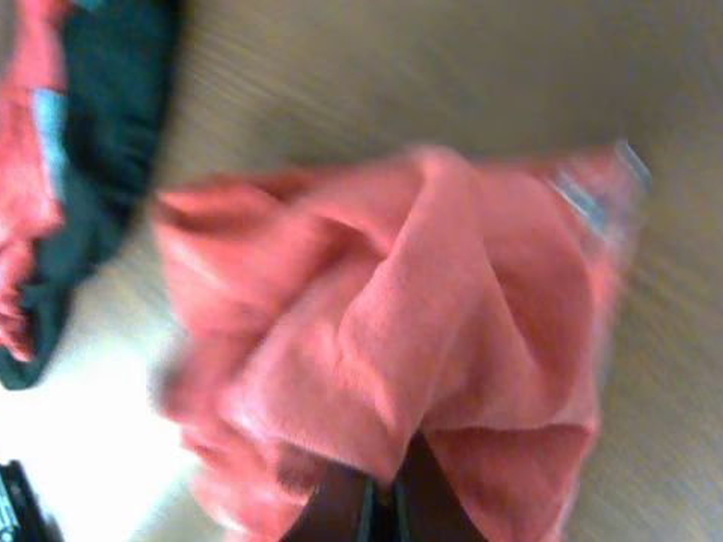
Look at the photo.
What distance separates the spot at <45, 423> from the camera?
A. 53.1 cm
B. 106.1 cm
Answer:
A
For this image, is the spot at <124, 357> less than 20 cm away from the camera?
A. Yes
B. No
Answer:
B
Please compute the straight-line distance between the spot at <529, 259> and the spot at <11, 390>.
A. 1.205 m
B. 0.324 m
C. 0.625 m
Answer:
C
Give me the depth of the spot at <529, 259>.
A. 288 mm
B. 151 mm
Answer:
B
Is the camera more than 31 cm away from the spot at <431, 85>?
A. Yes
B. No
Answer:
B
